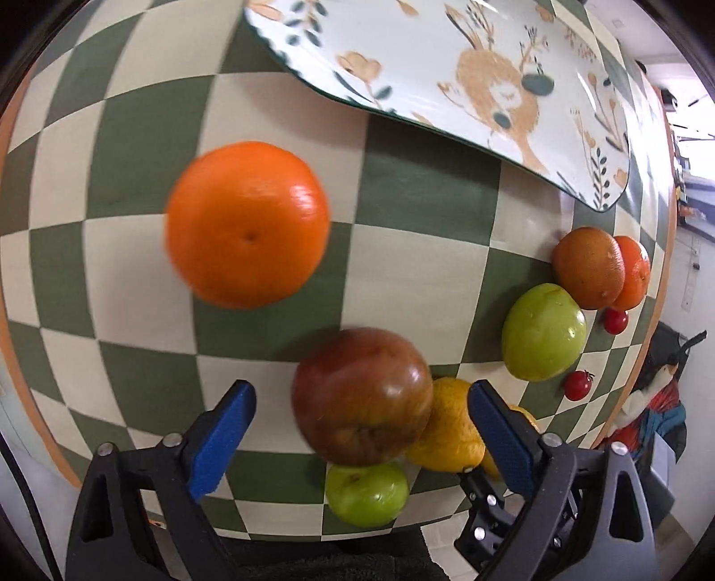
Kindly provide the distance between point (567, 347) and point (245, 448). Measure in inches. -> Close to 8.7 in.
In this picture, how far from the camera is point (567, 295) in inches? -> I'd estimate 5.2 in.
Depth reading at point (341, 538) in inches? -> I'd estimate 9.2 in.
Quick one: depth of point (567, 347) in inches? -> It's about 5.0 in away.
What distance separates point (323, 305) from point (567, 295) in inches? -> Approximately 5.7 in.
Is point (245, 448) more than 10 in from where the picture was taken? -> nope
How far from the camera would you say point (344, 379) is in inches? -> Somewhere near 4.2 in.
